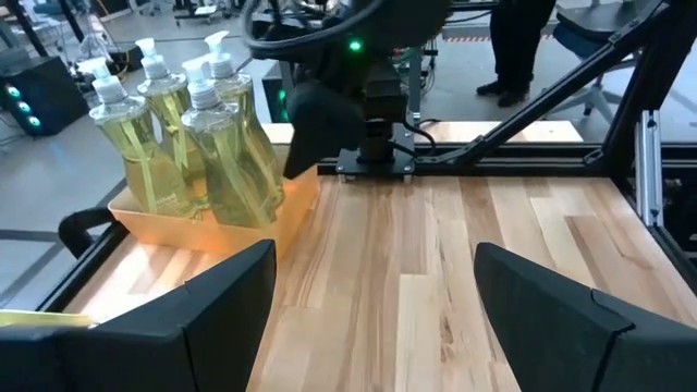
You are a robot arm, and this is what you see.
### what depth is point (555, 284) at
3.0in

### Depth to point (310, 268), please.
17.9in

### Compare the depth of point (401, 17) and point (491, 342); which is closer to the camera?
Point (401, 17)

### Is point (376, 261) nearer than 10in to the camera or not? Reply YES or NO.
NO

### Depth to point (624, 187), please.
20.3in

